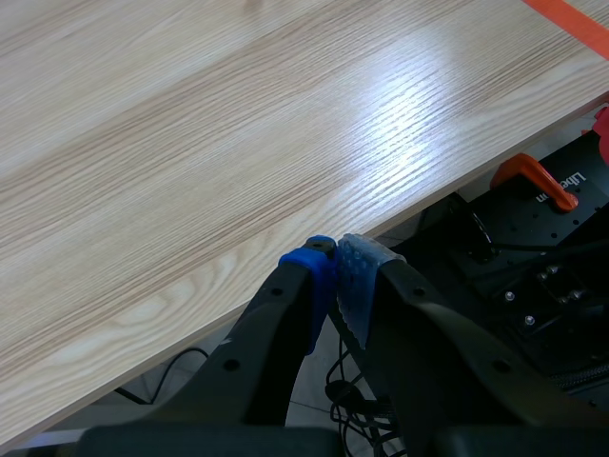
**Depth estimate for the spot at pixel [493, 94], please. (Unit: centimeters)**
24.9

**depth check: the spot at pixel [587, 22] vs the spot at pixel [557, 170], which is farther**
spot at pixel [557, 170]

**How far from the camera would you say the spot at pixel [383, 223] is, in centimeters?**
22.7

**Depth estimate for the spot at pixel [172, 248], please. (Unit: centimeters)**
24.6

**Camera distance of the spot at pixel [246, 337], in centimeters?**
7.3

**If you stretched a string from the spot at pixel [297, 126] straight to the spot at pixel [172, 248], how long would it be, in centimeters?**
12.2

